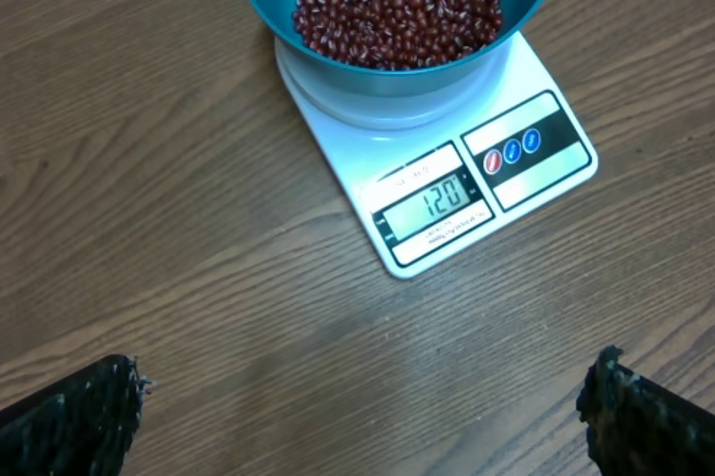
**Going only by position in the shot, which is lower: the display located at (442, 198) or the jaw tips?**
the jaw tips

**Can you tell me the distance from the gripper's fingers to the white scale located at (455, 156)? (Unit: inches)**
roughly 8.6 in

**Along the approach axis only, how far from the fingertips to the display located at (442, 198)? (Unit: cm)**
roughly 19.6 cm

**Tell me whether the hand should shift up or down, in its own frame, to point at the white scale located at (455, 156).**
down

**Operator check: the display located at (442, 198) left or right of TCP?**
right

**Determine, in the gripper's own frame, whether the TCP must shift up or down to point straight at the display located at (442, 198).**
down

